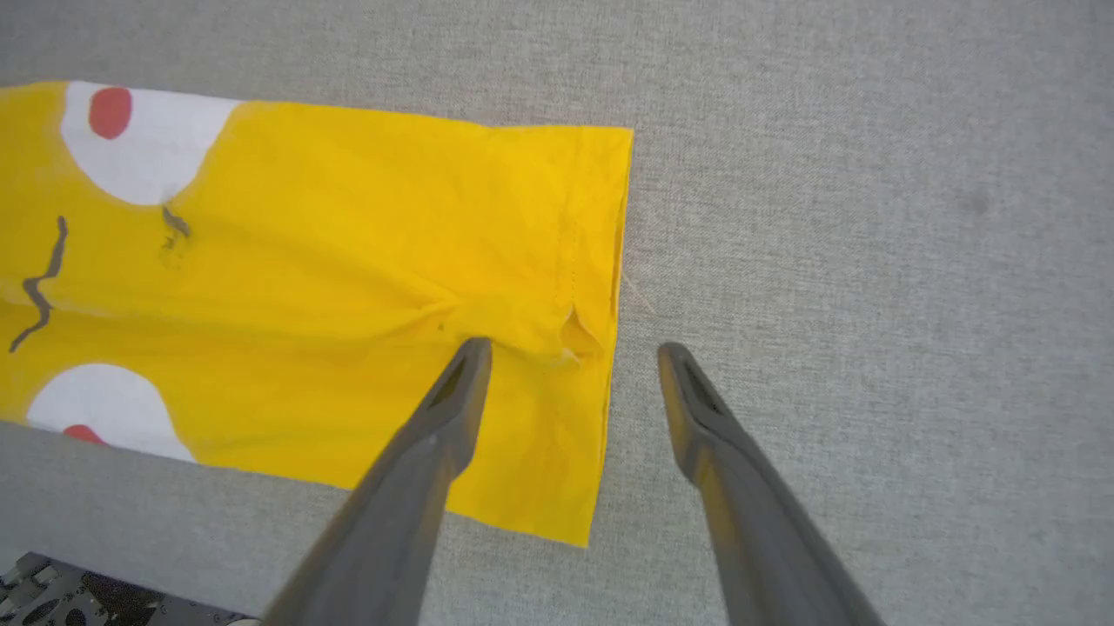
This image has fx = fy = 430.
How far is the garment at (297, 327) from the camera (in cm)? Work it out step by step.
Physical size ~ 13.0 cm
Edges: (285, 476), (317, 106)
Size in the image = sqrt((317 - 285)**2 + (476 - 106)**2) = 371 px
Distance = focal length * physical size / size in the image = 430 * 13.0 / 371 = 15.1 cm
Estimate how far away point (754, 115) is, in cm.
14.9
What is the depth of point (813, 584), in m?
0.054
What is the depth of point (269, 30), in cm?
16.1
